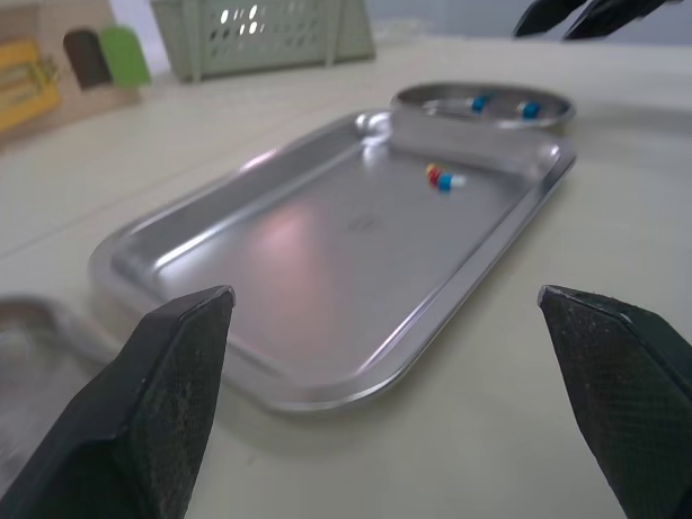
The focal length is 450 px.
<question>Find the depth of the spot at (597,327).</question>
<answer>~8.0 centimetres</answer>
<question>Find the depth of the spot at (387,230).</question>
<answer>~30.7 centimetres</answer>
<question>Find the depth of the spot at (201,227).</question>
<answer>~32.2 centimetres</answer>
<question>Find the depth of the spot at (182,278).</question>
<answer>~28.2 centimetres</answer>
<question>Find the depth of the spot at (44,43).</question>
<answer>~56.0 centimetres</answer>
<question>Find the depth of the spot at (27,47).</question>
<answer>~54.1 centimetres</answer>
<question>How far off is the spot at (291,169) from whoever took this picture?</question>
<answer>~38.3 centimetres</answer>
